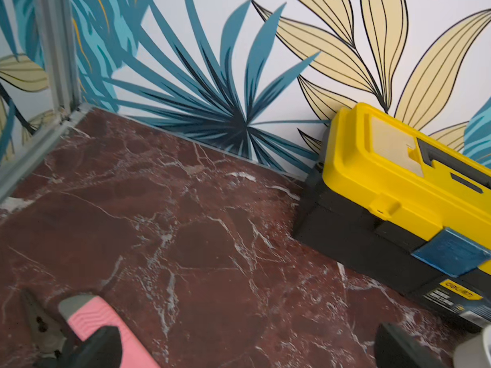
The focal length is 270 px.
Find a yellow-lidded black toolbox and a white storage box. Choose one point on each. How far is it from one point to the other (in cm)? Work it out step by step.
Yellow-lidded black toolbox: at (407, 211), depth ≈ 31.6 cm
White storage box: at (476, 354), depth ≈ 34.8 cm
Offset in the image plane ≈ 20.9 cm
Depth offset = 34.8 - 31.6 = 3.2 cm
Total distance = sqrt(offset in the image plane^2 + depth offset^2) = sqrt(20.9^2 + 3.2^2) = 21.1 cm
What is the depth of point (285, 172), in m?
0.56
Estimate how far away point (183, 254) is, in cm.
35.5
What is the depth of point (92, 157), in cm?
40.3
